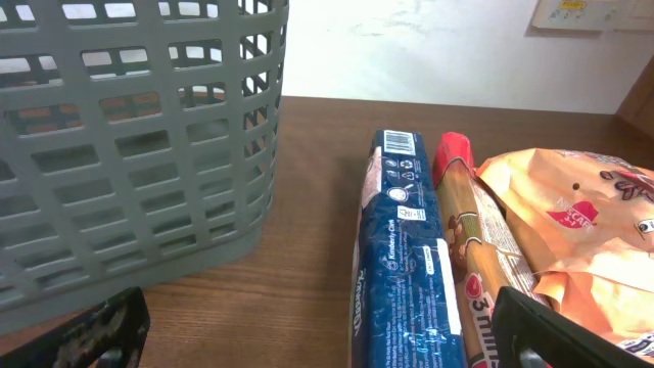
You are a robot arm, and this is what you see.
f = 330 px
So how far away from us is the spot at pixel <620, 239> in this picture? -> 22.7cm
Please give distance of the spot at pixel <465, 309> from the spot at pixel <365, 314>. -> 8.9cm
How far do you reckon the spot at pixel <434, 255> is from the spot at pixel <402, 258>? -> 2.3cm
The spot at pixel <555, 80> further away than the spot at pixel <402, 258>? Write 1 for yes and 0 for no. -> 1
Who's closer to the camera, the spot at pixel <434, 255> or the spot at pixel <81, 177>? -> the spot at pixel <81, 177>
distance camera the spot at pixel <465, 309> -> 23.7cm
